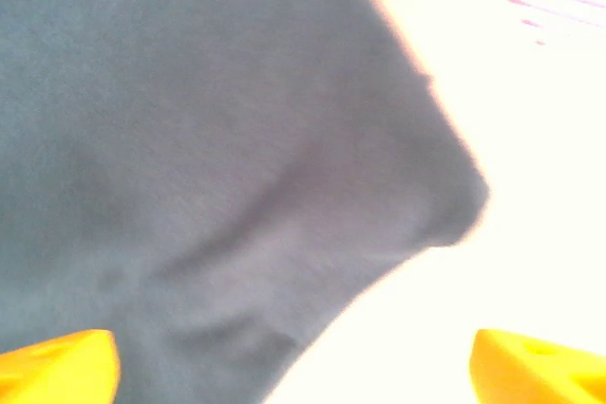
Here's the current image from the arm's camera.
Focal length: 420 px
* **L/R of the t-shirt at (167, 130) w.r.t. gripper:** left
* **depth reading for the t-shirt at (167, 130):** 136 mm
* **Up/down (gripper camera) from the tool axis to the t-shirt at (167, 130):** up
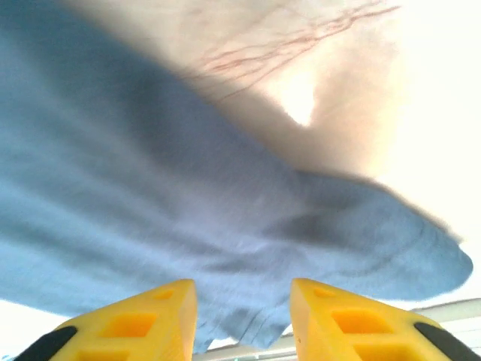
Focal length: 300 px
* **L/R of the blurred t-shirt at (150, 195) w.r.t. gripper:** left
* **depth reading for the blurred t-shirt at (150, 195):** 100 mm
* **Up/down (gripper camera) from the tool axis to the blurred t-shirt at (150, 195):** up
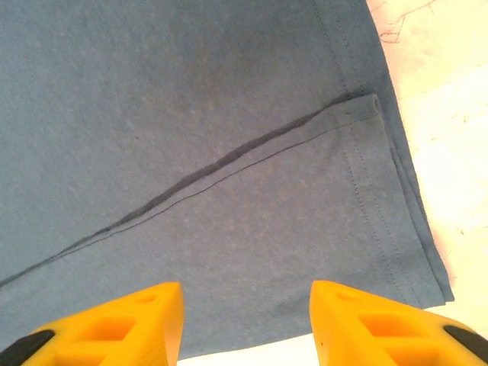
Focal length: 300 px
* **L/R of the t-shirt at (190, 114) w.r.t. gripper:** left
* **depth reading for the t-shirt at (190, 114):** 150 mm
* **Up/down (gripper camera) from the tool axis to the t-shirt at (190, 114):** up
